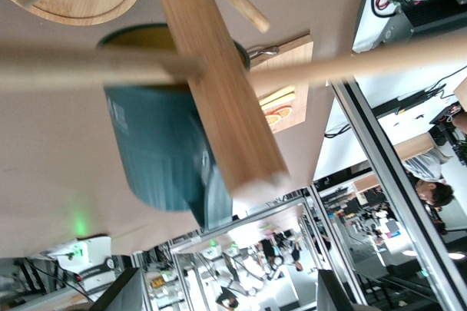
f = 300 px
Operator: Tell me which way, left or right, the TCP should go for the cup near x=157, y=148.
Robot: Compared with the jaws, the cup near x=157, y=148 is off to the left.
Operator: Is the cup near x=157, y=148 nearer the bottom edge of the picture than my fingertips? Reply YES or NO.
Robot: NO.
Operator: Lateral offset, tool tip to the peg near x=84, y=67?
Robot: The lateral offset of the peg near x=84, y=67 from the gripper fingertips is 3.1 cm left.
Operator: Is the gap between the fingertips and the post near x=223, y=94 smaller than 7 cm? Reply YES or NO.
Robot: NO
